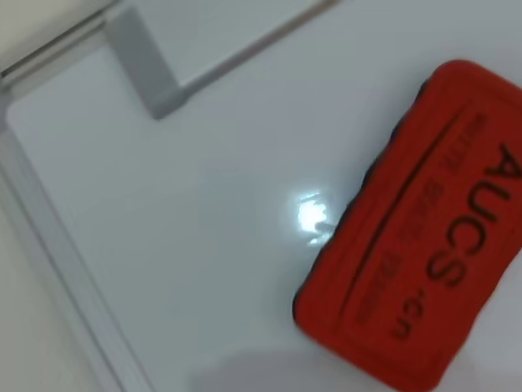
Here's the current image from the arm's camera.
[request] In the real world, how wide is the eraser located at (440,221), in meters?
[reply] 0.052 meters
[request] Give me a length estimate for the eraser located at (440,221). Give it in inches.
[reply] 4.0 inches
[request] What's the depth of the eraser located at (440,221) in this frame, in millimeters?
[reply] 245 millimeters
